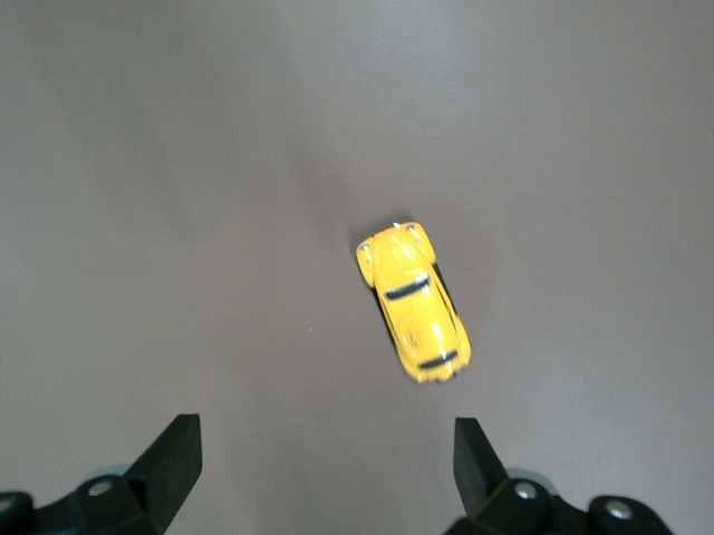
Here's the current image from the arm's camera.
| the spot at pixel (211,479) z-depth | 0.317 m |
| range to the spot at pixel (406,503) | 0.309 m |
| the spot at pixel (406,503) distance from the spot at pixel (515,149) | 0.256 m |
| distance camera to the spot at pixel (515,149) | 0.276 m |
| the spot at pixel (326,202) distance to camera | 0.288 m |
